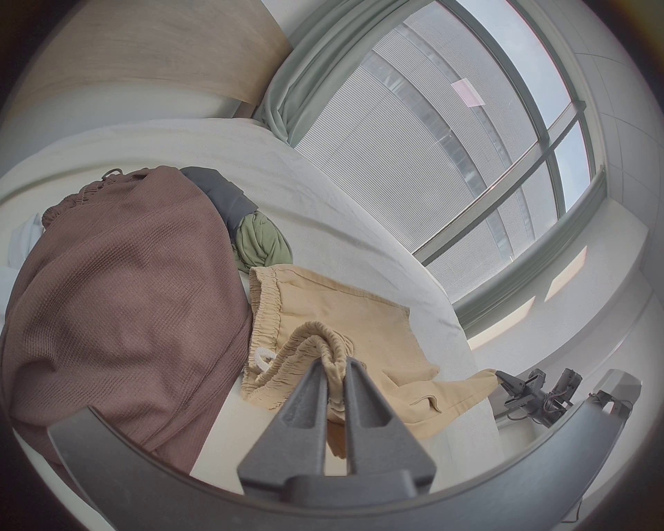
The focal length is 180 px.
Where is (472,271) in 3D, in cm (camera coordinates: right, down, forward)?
(134.1, 6.1, 143.9)

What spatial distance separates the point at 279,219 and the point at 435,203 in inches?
51.32

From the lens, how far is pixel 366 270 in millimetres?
530

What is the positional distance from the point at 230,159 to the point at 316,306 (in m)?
0.436

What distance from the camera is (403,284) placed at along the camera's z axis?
69.7 centimetres

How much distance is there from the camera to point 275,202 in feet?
1.357

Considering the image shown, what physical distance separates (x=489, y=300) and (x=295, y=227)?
2.065 meters

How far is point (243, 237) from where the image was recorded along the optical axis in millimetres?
243

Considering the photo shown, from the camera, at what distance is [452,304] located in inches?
64.71

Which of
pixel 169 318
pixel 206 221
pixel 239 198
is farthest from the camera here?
pixel 239 198

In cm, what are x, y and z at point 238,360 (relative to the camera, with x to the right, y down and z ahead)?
(-9.3, 9.5, 15.4)

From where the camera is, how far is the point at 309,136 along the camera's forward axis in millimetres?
986

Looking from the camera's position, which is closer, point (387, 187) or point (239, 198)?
point (239, 198)

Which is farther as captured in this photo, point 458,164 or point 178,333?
point 458,164

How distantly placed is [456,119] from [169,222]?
154.0 cm

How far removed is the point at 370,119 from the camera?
910 mm

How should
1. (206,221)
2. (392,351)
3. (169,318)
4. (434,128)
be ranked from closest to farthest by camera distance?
(169,318), (206,221), (392,351), (434,128)

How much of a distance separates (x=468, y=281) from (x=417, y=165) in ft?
3.980

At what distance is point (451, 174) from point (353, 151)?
747 millimetres

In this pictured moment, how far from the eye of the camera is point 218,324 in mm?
154

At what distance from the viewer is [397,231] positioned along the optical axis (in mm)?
1387

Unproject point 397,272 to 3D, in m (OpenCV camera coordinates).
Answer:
(0.277, 0.029, 0.736)

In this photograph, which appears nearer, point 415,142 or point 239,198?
point 239,198
